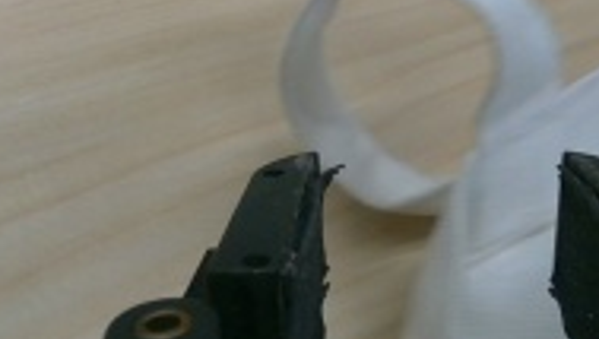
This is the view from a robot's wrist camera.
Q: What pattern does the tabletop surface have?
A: A pale wood grain
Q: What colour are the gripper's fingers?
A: The gripper's fingers are black.
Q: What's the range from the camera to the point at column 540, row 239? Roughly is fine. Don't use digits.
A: seventeen centimetres
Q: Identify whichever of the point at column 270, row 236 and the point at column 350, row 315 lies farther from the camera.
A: the point at column 350, row 315
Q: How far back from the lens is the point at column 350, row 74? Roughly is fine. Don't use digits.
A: nineteen centimetres
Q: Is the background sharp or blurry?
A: The background is blurry and out of focus.
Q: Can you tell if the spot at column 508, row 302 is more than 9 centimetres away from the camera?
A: yep
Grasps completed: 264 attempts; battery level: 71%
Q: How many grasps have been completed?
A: 264 attempts
